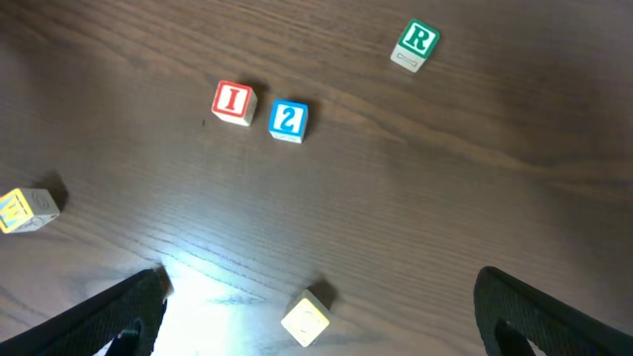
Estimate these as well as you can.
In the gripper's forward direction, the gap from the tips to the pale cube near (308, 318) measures 12.1 centimetres.
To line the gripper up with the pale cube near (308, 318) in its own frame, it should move 0.5 centimetres left and 14.7 centimetres down.
